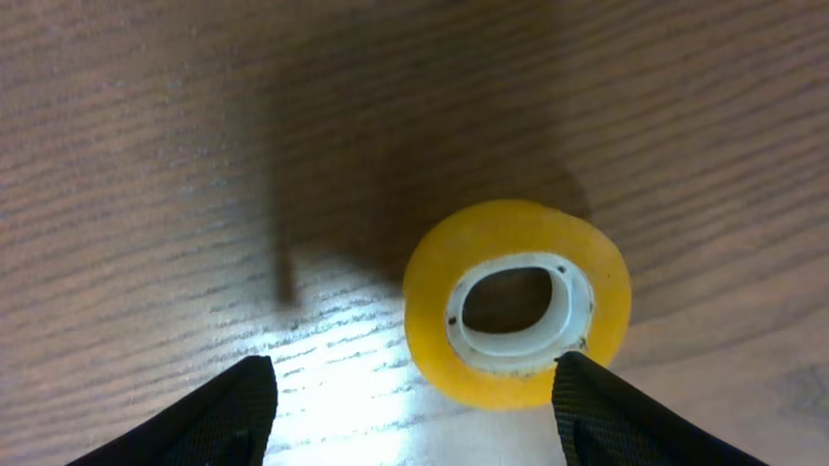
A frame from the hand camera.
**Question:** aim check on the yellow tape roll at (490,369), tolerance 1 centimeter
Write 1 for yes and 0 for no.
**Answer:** 0

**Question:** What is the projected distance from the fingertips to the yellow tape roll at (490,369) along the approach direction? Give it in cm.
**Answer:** The yellow tape roll at (490,369) is 1.2 centimeters ahead.

